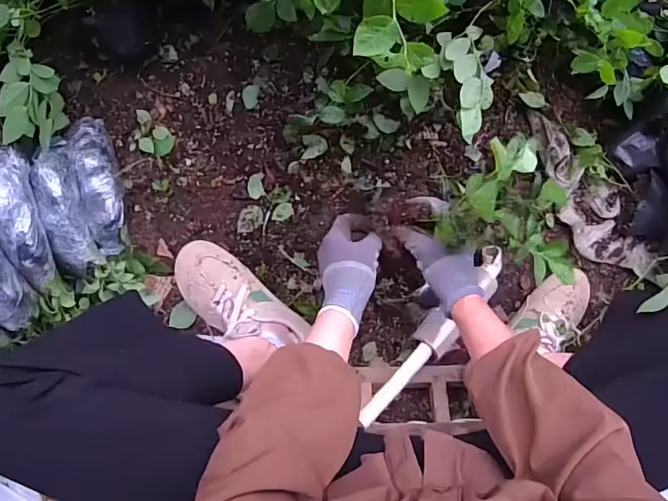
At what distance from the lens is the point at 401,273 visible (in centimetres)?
69.6

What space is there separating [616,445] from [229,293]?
1.615 feet

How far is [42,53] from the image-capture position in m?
0.635

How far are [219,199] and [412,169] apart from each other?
0.890 feet

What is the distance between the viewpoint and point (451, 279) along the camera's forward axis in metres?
0.534

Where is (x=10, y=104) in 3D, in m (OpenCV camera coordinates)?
(-0.399, -0.173, 0.490)

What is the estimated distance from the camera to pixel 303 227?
26.85 inches

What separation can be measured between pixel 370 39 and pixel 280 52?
294 millimetres

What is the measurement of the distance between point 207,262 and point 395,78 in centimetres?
34.0

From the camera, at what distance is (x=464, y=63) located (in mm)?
520

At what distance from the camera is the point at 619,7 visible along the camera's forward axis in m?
0.392

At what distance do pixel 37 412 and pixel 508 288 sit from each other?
63.4 centimetres

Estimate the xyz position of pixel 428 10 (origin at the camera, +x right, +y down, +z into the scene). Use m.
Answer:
(0.085, -0.218, 0.404)

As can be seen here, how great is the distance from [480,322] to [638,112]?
1.348ft

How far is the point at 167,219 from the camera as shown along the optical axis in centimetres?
68.2

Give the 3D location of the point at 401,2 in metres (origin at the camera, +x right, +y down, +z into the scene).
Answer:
(0.060, -0.225, 0.405)

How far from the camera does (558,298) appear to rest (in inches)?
26.18

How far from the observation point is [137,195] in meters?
0.678
